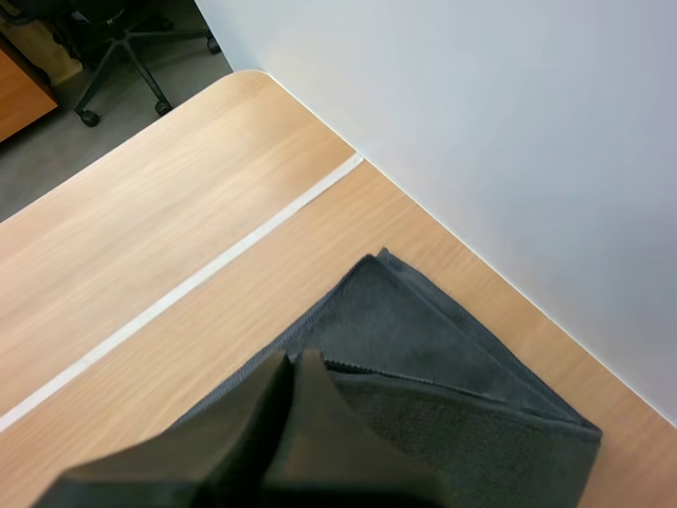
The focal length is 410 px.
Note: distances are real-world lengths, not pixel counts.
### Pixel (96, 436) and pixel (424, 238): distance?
Between pixel (96, 436) and pixel (424, 238), the distance is 288mm.

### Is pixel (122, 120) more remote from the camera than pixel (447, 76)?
Yes

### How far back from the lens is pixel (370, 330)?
In camera coordinates, pixel (370, 330) has a depth of 289mm.

